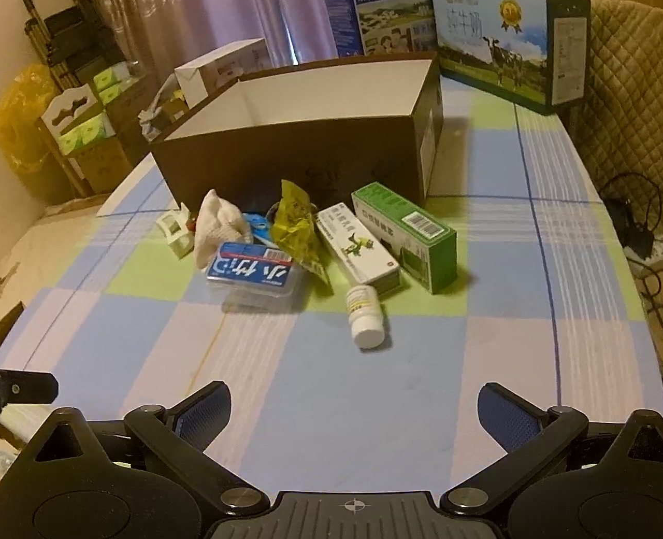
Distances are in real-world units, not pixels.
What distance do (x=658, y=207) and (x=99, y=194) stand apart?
1.86 metres

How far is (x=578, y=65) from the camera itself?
478 millimetres

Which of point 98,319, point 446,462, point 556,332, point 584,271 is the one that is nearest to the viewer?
point 446,462

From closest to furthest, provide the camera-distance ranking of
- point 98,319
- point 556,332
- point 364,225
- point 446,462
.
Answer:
1. point 446,462
2. point 556,332
3. point 364,225
4. point 98,319

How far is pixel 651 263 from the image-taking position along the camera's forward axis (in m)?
0.61

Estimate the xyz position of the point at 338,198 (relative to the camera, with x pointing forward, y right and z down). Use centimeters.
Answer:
(42.4, 0.7, -7.9)

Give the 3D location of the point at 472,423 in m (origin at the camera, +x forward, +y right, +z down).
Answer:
(0.239, 0.096, 0.105)

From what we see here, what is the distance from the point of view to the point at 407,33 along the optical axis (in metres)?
0.63

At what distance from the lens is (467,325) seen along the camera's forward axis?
0.30 metres

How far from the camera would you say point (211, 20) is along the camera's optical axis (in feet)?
4.88

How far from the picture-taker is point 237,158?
425 millimetres

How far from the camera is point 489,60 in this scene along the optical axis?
56.5 centimetres

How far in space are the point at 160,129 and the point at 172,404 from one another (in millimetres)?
1278

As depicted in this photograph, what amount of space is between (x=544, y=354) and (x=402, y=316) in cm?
12.2

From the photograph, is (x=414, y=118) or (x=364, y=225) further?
(x=364, y=225)

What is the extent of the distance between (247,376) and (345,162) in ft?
0.75

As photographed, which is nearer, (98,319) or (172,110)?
(98,319)

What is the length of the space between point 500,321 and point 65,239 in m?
1.51

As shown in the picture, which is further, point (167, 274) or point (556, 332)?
point (167, 274)

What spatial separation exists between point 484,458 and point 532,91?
554mm

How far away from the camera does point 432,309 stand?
12.57 inches

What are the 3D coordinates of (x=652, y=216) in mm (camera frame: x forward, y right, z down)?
(663, 735, -138)

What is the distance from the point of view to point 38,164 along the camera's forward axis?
1316mm
